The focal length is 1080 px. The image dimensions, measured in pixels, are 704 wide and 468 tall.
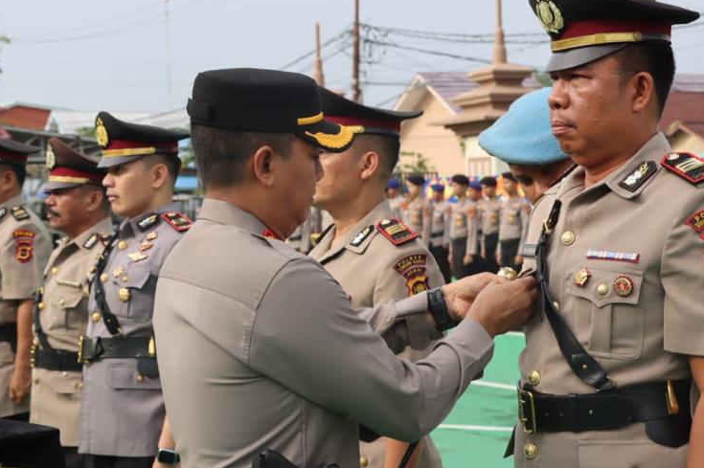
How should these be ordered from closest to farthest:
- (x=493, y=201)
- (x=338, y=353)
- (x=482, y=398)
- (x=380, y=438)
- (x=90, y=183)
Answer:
(x=338, y=353) → (x=380, y=438) → (x=90, y=183) → (x=482, y=398) → (x=493, y=201)

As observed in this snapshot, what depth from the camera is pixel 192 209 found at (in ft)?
118

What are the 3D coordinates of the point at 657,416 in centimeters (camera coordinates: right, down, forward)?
(62, 37, 216)

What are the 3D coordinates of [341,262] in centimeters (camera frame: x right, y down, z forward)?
(-3, 9, 341)

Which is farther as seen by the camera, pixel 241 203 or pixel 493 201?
pixel 493 201

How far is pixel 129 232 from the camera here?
4.48 m

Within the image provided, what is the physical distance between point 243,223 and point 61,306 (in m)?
2.73

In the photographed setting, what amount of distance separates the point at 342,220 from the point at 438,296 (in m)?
0.94

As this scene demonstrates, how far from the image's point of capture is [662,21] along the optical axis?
228 centimetres

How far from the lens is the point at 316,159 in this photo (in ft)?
8.03

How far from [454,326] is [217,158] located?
0.75 m

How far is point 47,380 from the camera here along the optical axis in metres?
4.83

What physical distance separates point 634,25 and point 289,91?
0.75 metres

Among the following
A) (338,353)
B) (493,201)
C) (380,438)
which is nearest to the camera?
(338,353)

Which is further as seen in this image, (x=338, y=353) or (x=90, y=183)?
(x=90, y=183)

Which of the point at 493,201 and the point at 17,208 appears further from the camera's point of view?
the point at 493,201

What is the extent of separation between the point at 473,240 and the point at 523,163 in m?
17.8

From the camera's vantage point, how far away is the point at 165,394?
2331 mm

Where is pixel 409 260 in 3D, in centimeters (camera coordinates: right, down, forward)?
(17, 8, 327)

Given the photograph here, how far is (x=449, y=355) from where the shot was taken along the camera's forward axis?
2.31 metres

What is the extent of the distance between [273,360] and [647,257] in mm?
777

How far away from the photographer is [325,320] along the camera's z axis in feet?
6.99

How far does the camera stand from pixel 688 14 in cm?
229
